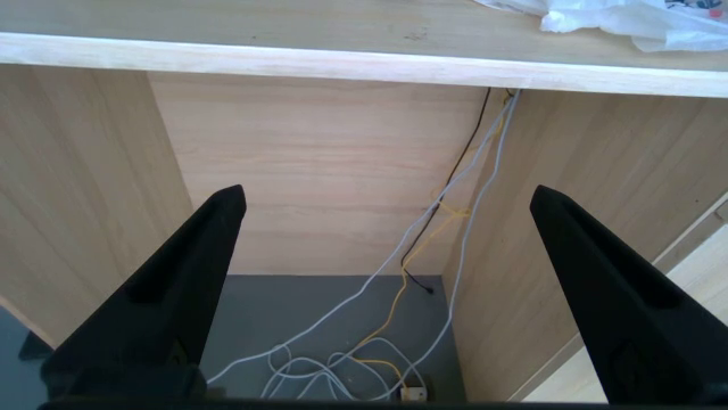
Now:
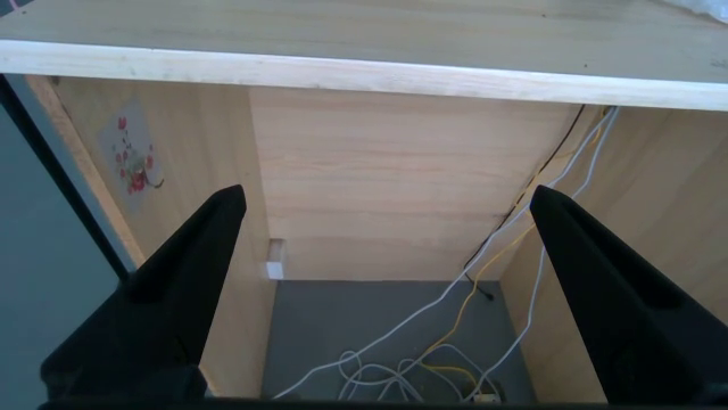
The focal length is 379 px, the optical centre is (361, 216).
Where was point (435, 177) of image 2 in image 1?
[352, 169]
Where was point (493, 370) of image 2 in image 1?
[419, 363]
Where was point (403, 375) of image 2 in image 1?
[331, 368]
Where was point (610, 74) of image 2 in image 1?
[283, 43]
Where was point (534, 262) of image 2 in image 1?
[458, 255]
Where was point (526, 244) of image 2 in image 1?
[459, 237]
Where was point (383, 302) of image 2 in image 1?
[321, 295]
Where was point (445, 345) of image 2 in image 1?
[377, 339]
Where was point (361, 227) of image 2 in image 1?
[290, 219]
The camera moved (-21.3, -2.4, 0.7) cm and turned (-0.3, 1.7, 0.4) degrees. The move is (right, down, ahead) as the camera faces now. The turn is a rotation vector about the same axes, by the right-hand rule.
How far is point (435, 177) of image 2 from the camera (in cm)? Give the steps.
Same point in image 1: (352, 169)
Lens distortion: small
Without the rotation = (352, 169) rotated by (0.3, -1.7, -0.4) degrees = (340, 167)
Shift in x = 340 - 435 = -95 px
Pixels from centre = 340 - 361 = -21 px
Depth = (focal length · move right - pixels from centre · move ahead) / shift = (379 · (-21.3) - (-21) · 0.7) / (-95) = (-8072.7 - (-14.7)) / (-95) = -8058 / (-95) = 84.8 cm
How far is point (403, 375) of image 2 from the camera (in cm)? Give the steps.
Same point in image 1: (331, 368)
Lens distortion: small
Without the rotation = (331, 368) rotated by (0.3, -1.7, -0.4) degrees = (321, 366)
Shift in x = 321 - 403 = -82 px
Pixels from centre = 321 - 361 = -40 px
Depth = (focal length · move right - pixels from centre · move ahead) / shift = (379 · (-21.3) - (-40) · 0.7) / (-82) = (-8072.7 - (-28)) / (-82) = -8044.7 / (-82) = 98.1 cm
